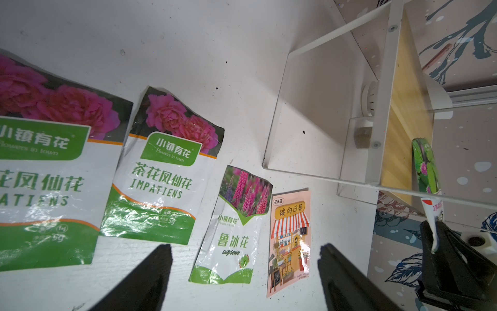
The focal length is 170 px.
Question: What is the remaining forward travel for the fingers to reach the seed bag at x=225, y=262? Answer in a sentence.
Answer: Ignoring sideways offset, the seed bag at x=225, y=262 is ahead of the fingertips along the tool axis by 0.094 meters.

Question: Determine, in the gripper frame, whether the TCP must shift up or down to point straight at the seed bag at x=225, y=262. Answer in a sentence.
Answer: In the tool frame, pointing straight at the seed bag at x=225, y=262 requires the gripper to move down.

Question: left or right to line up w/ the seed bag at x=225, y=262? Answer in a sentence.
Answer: The seed bag at x=225, y=262 lies to the gripper's left.

